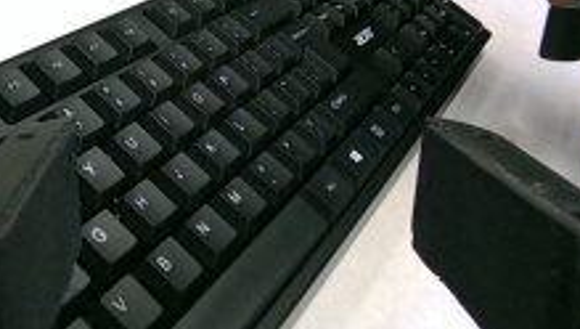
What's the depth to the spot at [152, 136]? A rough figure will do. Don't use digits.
Twenty centimetres
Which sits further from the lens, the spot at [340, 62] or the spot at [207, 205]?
The spot at [340, 62]
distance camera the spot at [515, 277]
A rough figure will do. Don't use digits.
Eight centimetres
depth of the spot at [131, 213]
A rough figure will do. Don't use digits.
Seventeen centimetres
